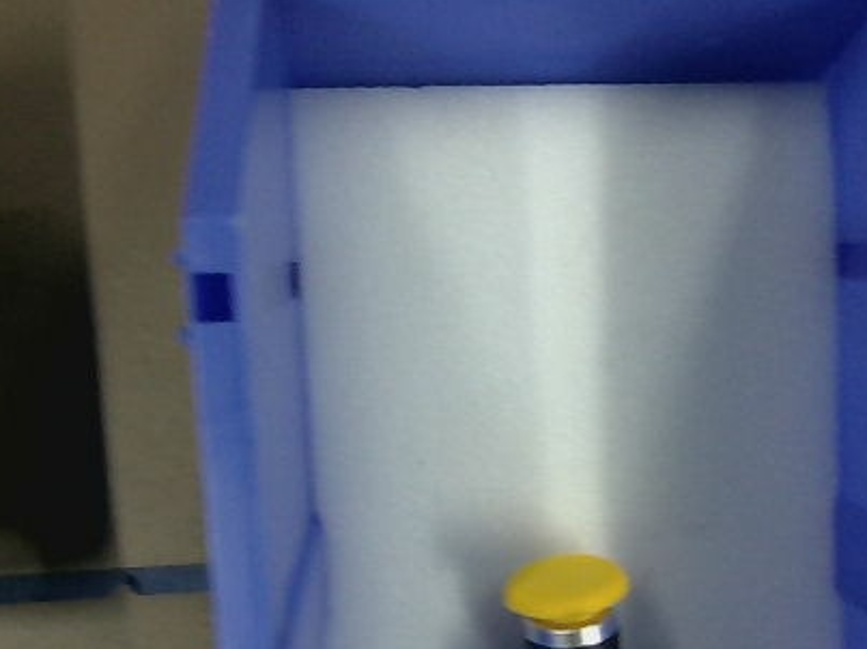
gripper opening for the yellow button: 0.04 meters.
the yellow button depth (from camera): 0.31 meters.
